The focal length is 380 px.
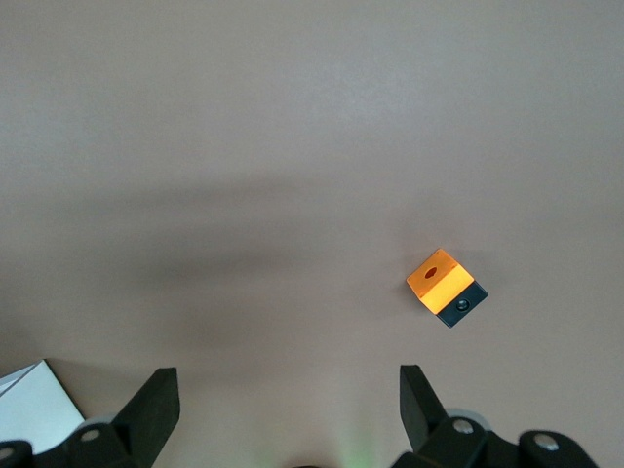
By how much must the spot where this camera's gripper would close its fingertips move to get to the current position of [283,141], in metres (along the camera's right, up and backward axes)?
(-0.032, 0.189, -0.358)

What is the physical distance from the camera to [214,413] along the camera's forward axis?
639 mm

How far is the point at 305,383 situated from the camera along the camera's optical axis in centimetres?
62.7

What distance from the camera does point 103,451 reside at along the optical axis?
97mm

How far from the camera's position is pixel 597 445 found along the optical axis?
0.68m

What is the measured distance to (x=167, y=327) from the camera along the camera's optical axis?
0.59 m

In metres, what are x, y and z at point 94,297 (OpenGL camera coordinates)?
(-0.339, -0.096, -0.577)

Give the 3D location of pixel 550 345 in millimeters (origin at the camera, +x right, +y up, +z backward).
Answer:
(391, -182, -618)

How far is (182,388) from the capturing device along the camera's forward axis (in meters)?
0.62

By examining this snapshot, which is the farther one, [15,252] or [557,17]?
[15,252]

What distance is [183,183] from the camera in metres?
0.53

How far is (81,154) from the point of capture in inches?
20.45

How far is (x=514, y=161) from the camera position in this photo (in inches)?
21.07

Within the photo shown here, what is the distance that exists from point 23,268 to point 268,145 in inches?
16.30

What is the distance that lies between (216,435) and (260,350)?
0.19m

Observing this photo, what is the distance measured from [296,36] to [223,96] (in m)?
0.12

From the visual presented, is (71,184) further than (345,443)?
No

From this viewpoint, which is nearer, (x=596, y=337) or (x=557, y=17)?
(x=557, y=17)

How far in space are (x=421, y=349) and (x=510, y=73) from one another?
429 millimetres

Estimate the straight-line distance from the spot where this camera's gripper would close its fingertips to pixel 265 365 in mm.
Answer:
482

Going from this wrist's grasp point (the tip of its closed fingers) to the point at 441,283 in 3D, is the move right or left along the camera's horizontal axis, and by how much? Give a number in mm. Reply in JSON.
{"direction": "right", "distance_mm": 180}

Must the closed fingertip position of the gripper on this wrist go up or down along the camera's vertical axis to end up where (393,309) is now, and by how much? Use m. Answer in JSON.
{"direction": "down", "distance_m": 0.057}

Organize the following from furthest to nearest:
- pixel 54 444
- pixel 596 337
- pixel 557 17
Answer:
pixel 596 337 → pixel 54 444 → pixel 557 17

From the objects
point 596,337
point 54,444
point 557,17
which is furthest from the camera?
point 596,337

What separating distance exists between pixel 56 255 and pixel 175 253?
178mm

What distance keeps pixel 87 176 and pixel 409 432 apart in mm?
551

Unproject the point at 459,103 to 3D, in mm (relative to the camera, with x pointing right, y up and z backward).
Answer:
(199, 180, -512)
